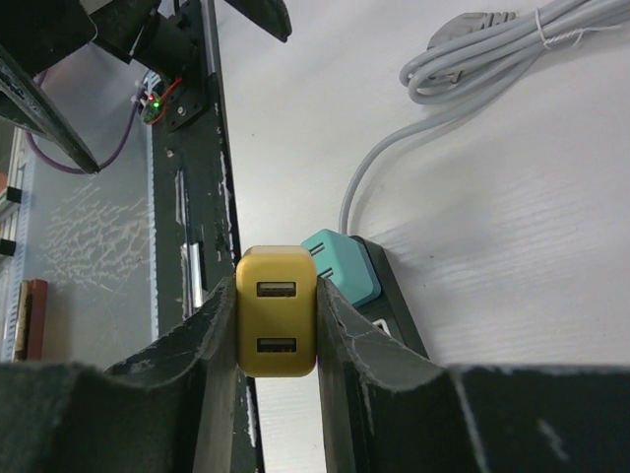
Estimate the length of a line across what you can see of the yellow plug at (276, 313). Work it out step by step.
Actual size ≈ 4.2 cm
Opposite edges: (276, 246), (276, 376)
Size in pixels = 376 − 246 = 130 px
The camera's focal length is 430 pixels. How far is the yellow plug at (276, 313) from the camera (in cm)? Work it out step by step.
Depth = focal length × actual size ÷ size in pixels = 430 × 4.2 ÷ 130 = 13.9 cm
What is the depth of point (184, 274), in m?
0.45
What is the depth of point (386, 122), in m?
0.35
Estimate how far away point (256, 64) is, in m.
0.47
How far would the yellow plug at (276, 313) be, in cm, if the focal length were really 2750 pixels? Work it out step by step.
Depth = focal length × actual size ÷ size in pixels = 2750 × 4.2 ÷ 130 = 88.8 cm
